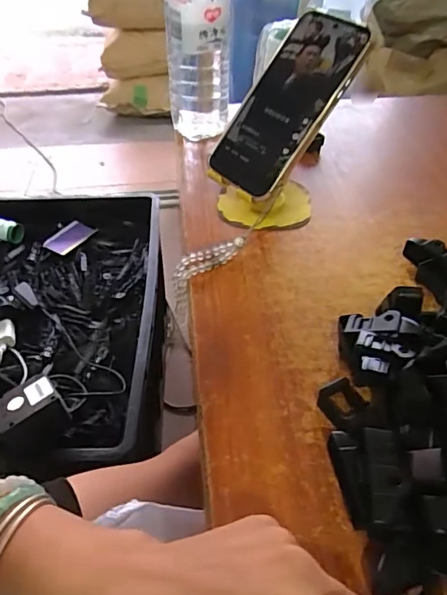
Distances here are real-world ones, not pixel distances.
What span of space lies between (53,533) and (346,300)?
0.270m

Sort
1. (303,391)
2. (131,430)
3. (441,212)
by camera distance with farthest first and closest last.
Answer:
(131,430) → (441,212) → (303,391)

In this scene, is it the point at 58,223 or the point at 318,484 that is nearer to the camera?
the point at 318,484

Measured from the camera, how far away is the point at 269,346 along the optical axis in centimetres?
37.1

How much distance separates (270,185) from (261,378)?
0.173 m

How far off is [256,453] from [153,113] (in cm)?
189.8

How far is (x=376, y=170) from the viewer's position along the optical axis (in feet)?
1.865

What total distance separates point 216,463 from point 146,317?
1.729 ft

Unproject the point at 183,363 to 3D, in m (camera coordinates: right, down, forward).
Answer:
(-0.088, 0.147, 1.123)

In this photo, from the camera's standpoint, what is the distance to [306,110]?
0.429 metres

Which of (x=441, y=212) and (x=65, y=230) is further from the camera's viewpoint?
(x=65, y=230)

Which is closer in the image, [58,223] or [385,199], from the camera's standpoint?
[385,199]

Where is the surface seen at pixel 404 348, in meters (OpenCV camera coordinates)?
(0.112, 0.031, 0.314)

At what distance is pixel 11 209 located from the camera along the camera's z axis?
102.9 centimetres

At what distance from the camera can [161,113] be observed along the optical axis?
6.507 ft

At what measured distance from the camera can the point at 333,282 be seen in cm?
42.3

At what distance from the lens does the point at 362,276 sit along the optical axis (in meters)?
0.426

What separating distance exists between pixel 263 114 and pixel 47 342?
1.810 feet

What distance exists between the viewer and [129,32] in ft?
6.144

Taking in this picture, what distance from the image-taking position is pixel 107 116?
6.476ft

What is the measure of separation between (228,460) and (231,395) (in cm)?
4.7

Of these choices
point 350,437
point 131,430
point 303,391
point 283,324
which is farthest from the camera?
point 131,430

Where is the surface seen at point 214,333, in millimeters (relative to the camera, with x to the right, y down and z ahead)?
(-7, 27, 378)
